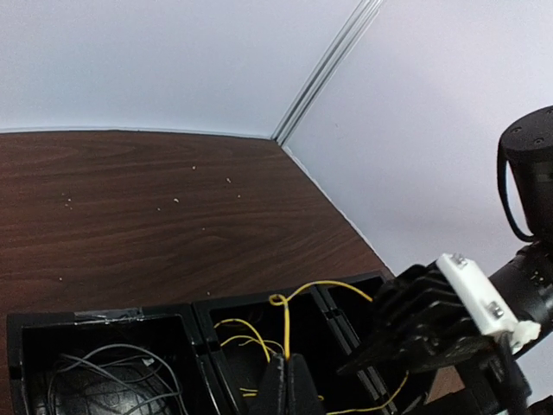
### How far from the camera would you say the point at <265, 164> is? Use cm.
In camera coordinates, the point at <265, 164> has a depth of 55.3 centimetres.

### depth of the point at <222, 301>
Use cm.
The camera sees the point at <222, 301> at a depth of 19.7 centimetres.

### What's the range from the camera to the point at <360, 28>? Use cm.
The depth of the point at <360, 28> is 54.2 centimetres.

### What is the direct line distance between the point at <273, 28> and the point at <222, 301>? Use cm.
The Euclidean distance from the point at <273, 28> to the point at <222, 301> measures 48.2 centimetres.

